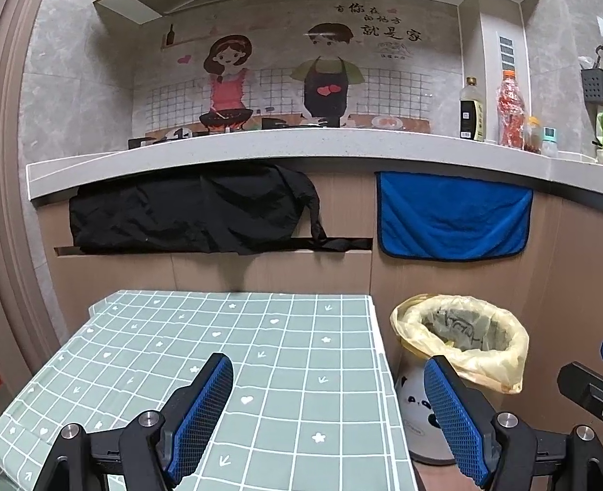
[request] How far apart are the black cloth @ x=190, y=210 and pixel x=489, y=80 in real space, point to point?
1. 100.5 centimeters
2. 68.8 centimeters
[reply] 1
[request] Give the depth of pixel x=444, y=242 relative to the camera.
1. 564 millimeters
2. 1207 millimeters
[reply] 1
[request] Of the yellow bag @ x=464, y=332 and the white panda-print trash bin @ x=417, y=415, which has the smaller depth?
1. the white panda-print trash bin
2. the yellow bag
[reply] 1
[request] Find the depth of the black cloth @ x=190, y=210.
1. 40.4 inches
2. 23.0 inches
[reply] 2
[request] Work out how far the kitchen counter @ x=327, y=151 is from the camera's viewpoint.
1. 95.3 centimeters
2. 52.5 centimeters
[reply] 2
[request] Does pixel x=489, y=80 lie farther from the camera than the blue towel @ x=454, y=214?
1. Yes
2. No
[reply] 1
